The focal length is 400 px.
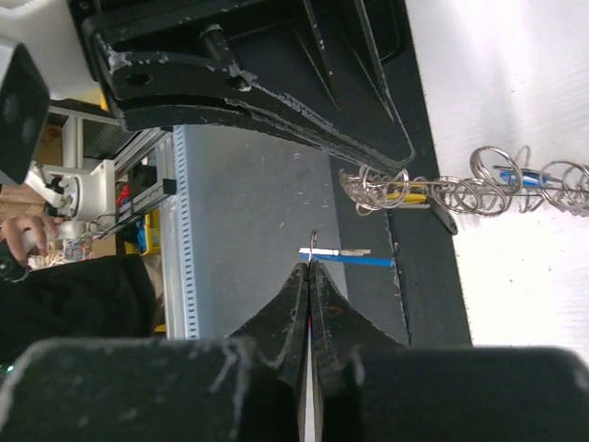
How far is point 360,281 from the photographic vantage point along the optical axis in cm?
41.3

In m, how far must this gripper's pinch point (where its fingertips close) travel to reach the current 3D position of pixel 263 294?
0.40

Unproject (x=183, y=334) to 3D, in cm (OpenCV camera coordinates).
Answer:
(-19.2, 19.8, 69.8)

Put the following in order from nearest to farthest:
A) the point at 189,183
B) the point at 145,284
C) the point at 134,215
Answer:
1. the point at 189,183
2. the point at 134,215
3. the point at 145,284

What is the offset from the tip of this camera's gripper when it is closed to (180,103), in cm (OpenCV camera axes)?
(-5.1, -6.5, 1.0)

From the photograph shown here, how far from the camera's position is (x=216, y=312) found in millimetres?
623

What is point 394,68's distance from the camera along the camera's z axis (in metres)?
0.39

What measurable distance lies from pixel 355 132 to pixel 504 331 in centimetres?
23.3

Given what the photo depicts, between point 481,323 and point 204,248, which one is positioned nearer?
point 481,323

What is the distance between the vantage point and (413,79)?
376 mm

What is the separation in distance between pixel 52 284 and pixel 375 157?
95.8cm

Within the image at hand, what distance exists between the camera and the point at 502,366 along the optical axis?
0.03 metres

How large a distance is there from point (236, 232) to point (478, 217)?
0.36 meters

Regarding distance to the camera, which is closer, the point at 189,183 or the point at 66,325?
the point at 189,183

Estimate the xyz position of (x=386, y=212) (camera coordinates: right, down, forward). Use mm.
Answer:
(92, -9, 392)

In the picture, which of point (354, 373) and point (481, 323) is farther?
point (481, 323)

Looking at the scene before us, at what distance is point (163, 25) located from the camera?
5.15 inches

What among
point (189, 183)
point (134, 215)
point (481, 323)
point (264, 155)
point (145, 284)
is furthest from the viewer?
point (145, 284)

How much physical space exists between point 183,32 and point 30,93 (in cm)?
5.9

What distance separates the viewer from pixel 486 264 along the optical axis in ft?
1.04

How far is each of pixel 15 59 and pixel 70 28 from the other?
20 millimetres

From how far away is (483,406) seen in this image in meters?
0.03

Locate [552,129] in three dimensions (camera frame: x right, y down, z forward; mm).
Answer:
(192, -68, 285)

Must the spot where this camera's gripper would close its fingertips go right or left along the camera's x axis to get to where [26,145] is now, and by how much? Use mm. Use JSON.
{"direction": "left", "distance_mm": 106}

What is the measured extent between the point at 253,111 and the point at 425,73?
10.36 inches

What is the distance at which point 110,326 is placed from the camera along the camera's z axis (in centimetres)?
89.2

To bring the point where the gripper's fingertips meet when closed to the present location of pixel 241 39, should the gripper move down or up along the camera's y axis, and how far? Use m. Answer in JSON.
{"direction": "up", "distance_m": 0.090}
